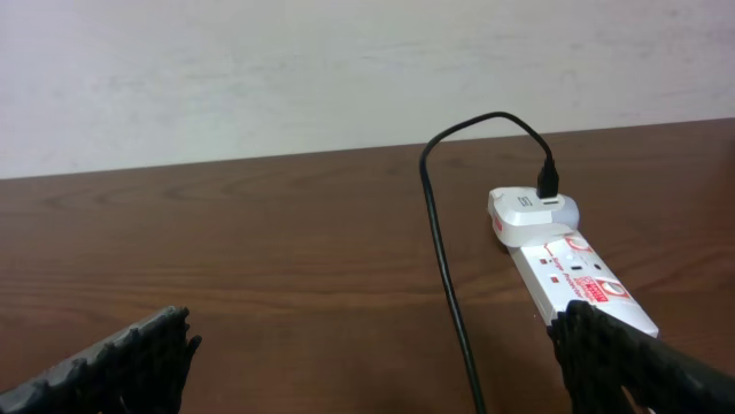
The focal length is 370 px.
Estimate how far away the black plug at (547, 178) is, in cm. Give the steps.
Actual span ≈ 3.5 cm
Opposite edges: (546, 197), (550, 158)
Span in pixels = √((550 − 546)² + (197 − 158)²) = 39 px
Distance from the camera = focal length × actual span / span in pixels = 370 × 3.5 / 39 = 33.2 cm
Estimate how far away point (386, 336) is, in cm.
29.8
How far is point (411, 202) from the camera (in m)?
0.463
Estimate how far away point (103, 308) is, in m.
0.367
